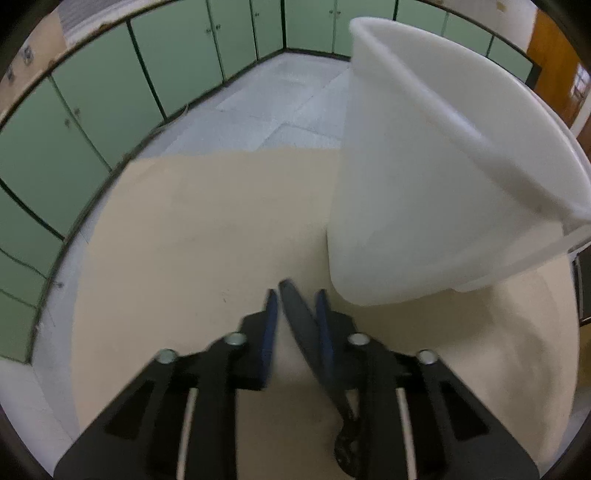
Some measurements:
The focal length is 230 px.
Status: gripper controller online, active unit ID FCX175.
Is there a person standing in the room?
No, nobody is visible.
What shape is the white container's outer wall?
Rounded, widening toward the top
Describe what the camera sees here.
A wide-angle view shows a tan surface with a white plastic container on it and a dark, slender utensil-like object near the gripper's black fingers. Behind it are a pale tiled floor and a row of green cabinets.
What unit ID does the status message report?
The active unit ID is FCX175.
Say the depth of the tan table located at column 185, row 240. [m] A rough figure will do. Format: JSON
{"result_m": 0.16}
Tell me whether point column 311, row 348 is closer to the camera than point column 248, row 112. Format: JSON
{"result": true}
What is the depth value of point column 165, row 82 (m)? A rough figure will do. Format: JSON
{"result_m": 0.85}
